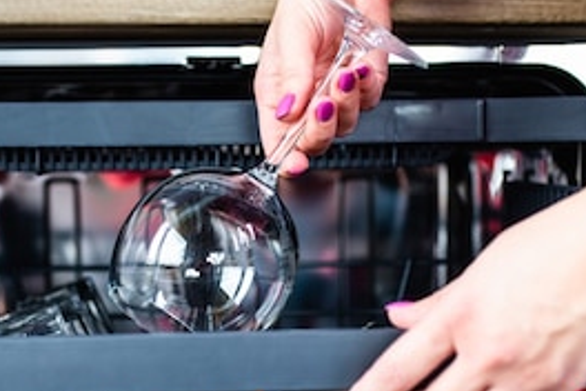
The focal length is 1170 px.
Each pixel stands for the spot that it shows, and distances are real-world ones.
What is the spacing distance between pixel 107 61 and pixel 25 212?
15.9 inches

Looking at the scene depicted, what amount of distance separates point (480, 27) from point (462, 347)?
39 cm

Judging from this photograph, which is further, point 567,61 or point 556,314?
point 567,61

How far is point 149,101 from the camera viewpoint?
2.57ft

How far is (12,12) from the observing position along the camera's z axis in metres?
0.81

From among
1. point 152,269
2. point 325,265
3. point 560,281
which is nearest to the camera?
point 560,281

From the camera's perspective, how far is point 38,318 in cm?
85

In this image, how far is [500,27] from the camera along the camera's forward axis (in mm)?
861

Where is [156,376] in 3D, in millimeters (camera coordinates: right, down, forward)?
(-64, 85, 542)

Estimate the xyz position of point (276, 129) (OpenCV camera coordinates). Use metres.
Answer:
(-0.01, -0.04, 0.76)

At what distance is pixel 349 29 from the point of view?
29.4 inches

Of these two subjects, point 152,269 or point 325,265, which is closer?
point 152,269

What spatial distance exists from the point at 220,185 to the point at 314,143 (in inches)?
2.7

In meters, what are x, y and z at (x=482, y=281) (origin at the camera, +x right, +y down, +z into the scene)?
(0.08, 0.04, 0.51)

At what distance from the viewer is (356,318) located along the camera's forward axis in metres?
1.22

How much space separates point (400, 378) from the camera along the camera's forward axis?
1.72 ft

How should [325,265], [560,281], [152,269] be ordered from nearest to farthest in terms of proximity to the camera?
[560,281] → [152,269] → [325,265]

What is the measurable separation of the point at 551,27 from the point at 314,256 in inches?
18.0

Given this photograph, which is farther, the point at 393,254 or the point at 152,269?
the point at 393,254

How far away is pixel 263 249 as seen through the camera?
2.52ft

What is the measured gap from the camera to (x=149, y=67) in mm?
877

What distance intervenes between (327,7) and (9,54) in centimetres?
25

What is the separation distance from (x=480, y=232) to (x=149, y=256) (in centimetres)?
52
